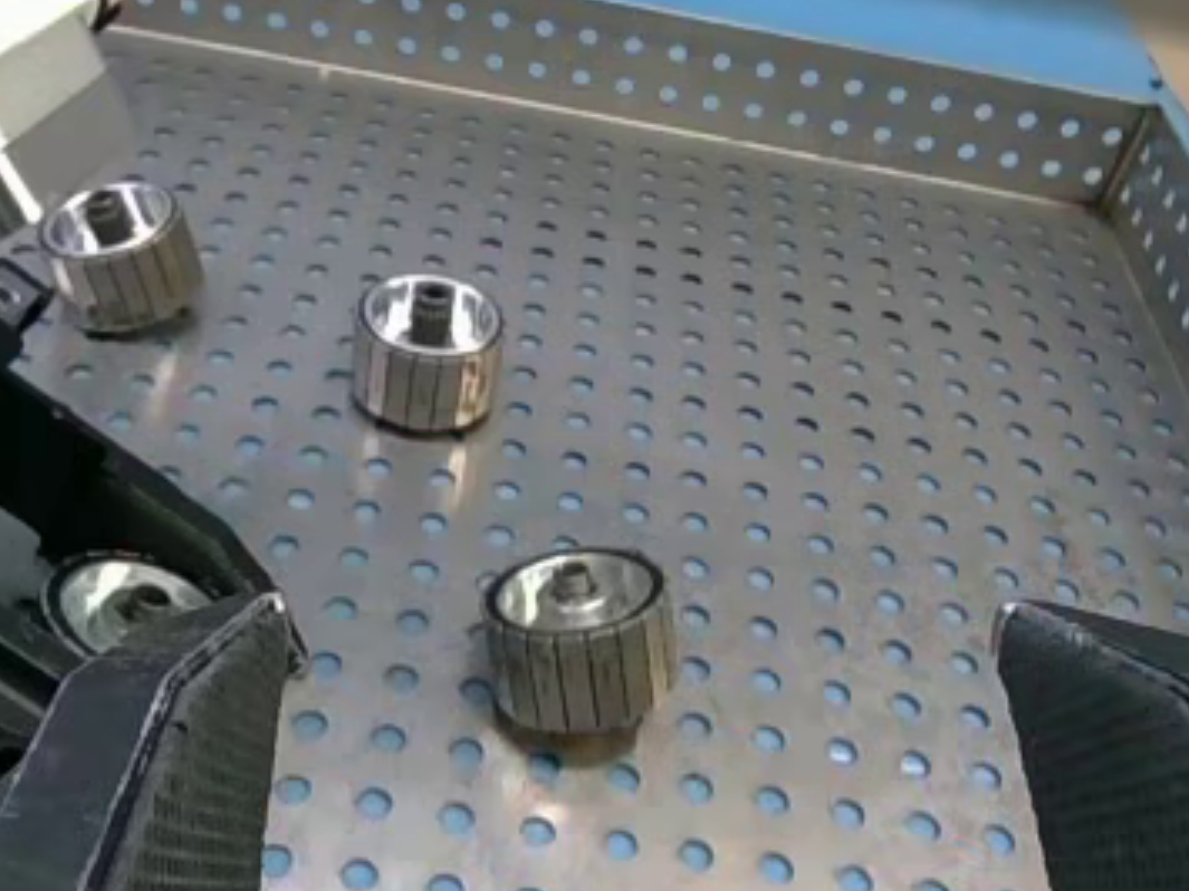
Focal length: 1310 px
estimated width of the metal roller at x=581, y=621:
36 mm
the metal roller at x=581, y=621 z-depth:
251 mm
